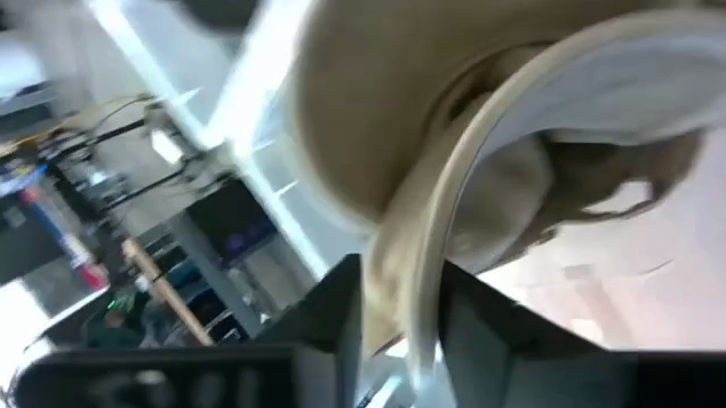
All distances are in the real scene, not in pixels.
> Length of the straight line joining the spot at column 172, row 264 and the spot at column 545, row 325?
approx. 2.76 m
> Is the spot at column 500, row 297 located more distant from the camera compared to the spot at column 583, row 289?
nope
> which is nearer, the spot at column 545, row 325 or the spot at column 222, row 226
the spot at column 545, row 325
> Where along the depth axis is the spot at column 172, row 264, counting from the camera?
approx. 2.46 m
> Quick one: depth of the spot at column 169, row 337?
approx. 2.55 m
> Check whether the distance from the camera to the spot at column 169, row 301 is below 5 m.
yep
> Tell me how far it is between the spot at column 169, row 337 and the spot at column 500, row 297.
approx. 2.97 m
> Next, the distance between the spot at column 222, row 226 and the spot at column 583, row 289.
approx. 2.34 m
